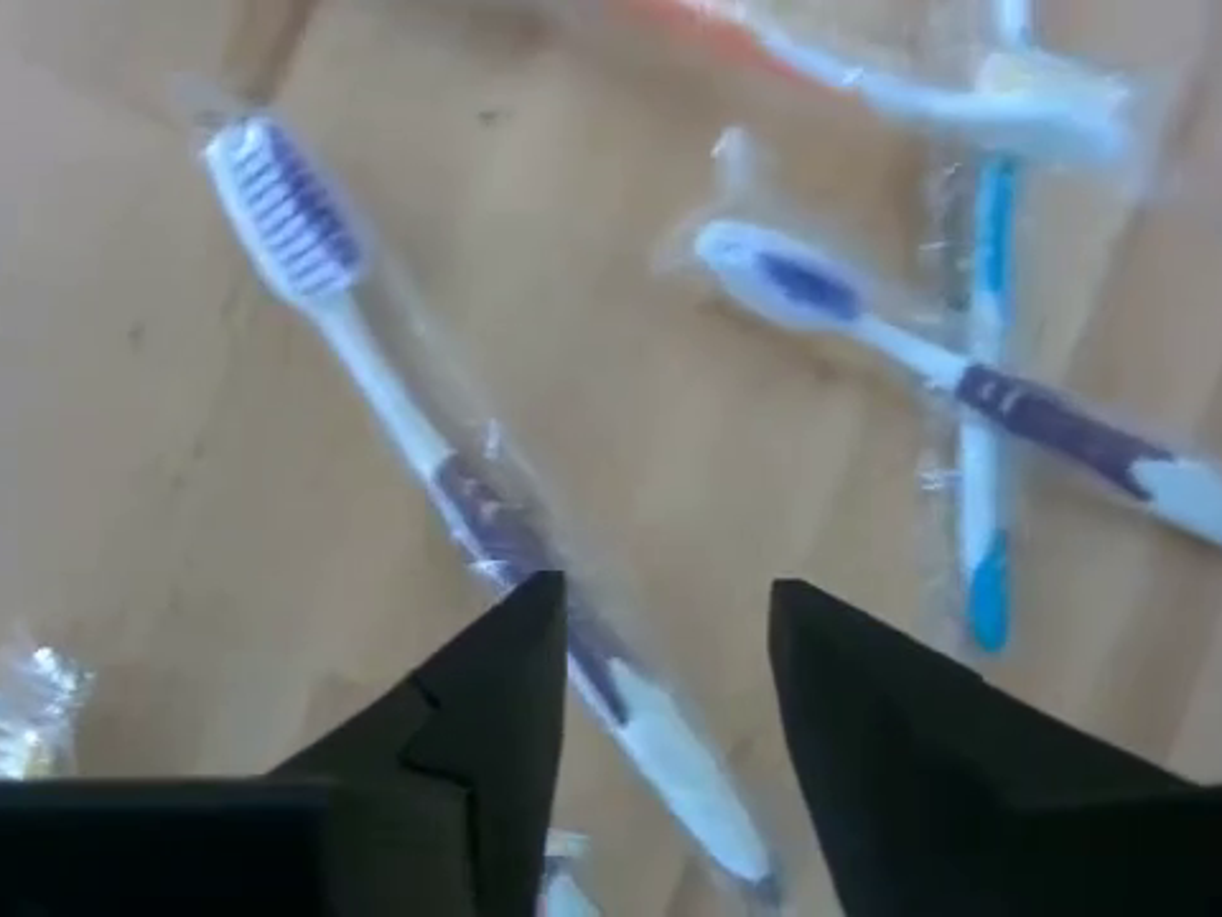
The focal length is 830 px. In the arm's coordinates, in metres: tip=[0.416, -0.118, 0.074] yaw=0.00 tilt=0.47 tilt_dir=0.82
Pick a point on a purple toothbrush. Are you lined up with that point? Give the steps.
Purple toothbrush: pixel (456, 485)
Going straight down, the gripper lands at: (554, 559)
Gap right in the picture ≈ -0.020 m
Gap up in the picture ≈ 0.014 m
Picture right, in the arm's axes = (cos(yaw), sin(yaw)) = (cos(0.00), sin(0.00)) = (1.000, 0.000)
Picture up, in the arm's axes = (-sin(yaw), cos(yaw)) = (0.000, 1.000)
Move = gap right * picture right + gap up * picture up = -0.020 * (1.000, 0.000) + 0.014 * (0.000, 1.000) = (-0.020, 0.014) m
Target = tip + move = (0.416, -0.118) + (-0.020, 0.014) = (0.396, -0.104) m
Distance to move = sqrt((-0.020)^2 + 0.014^2) = 0.024 m
Lined up (within 0.02 m)? 0.024 >= 0.02, so no
